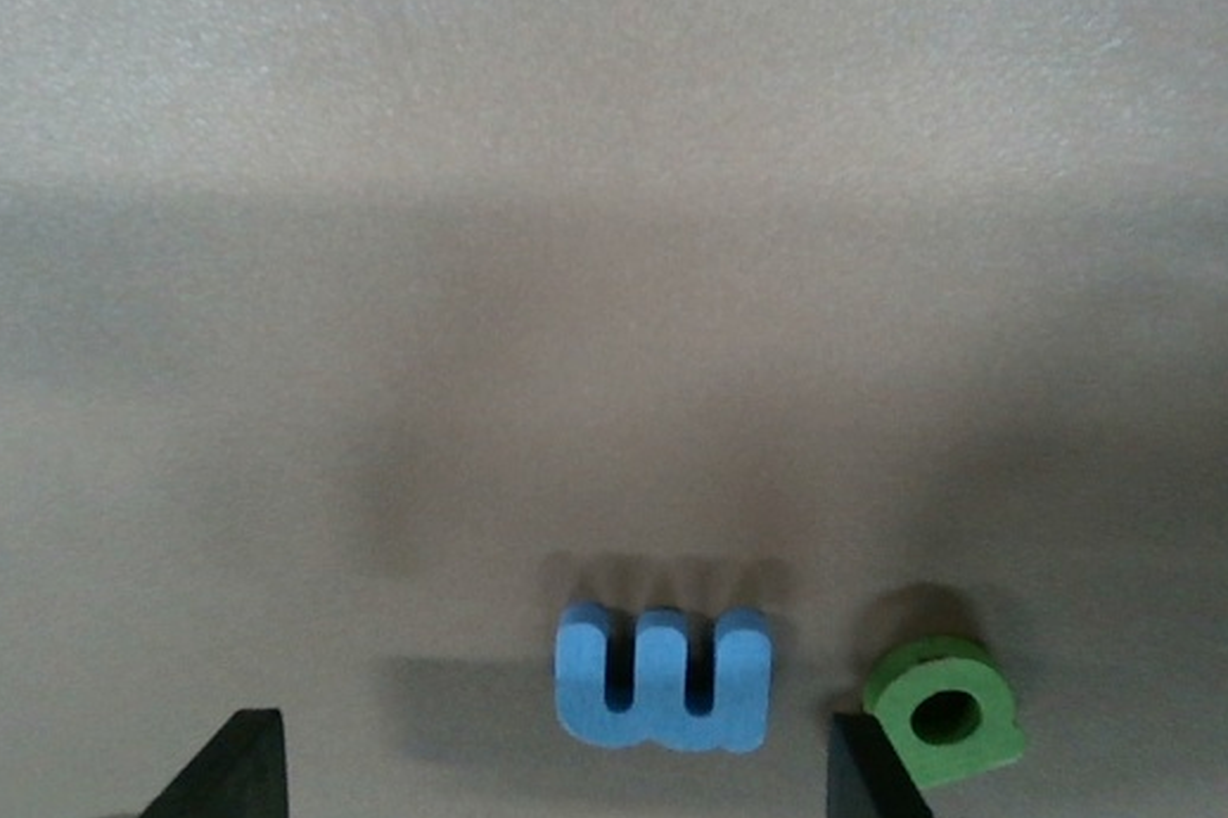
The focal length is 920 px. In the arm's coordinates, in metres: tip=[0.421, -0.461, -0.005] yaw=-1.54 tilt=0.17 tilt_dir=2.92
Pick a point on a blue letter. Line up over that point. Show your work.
Blue letter: pixel (662, 674)
Going straight down, the gripper lands at: (559, 748)
Error right in the picture ≈ 0.020 m
Error up in the picture ≈ 0.019 m
Picture right, in the arm's axes = (cos(yaw), sin(yaw)) = (cos(-1.54), sin(-1.54)) = (0.031, -1.000)
Picture up, in the arm's axes = (-sin(yaw), cos(yaw)) = (1.000, 0.031)
Move = error right * picture right + error up * picture up = 0.020 * (0.031, -1.000) + 0.019 * (1.000, 0.031) = (0.020, -0.019) m
Target = tip + move = (0.421, -0.461) + (0.020, -0.019) = (0.441, -0.480) m
Distance to move = sqrt(0.020^2 + (-0.019)^2) = 0.028 m
Lined up already (within 0.02 m)? 0.028 >= 0.02, so no
